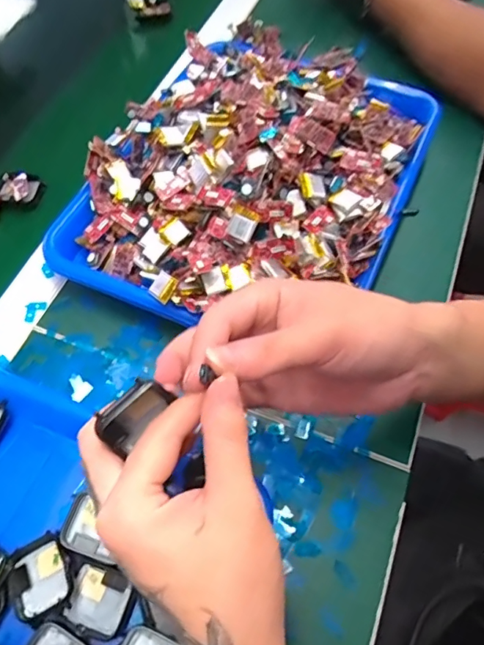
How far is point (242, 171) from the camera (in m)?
0.377
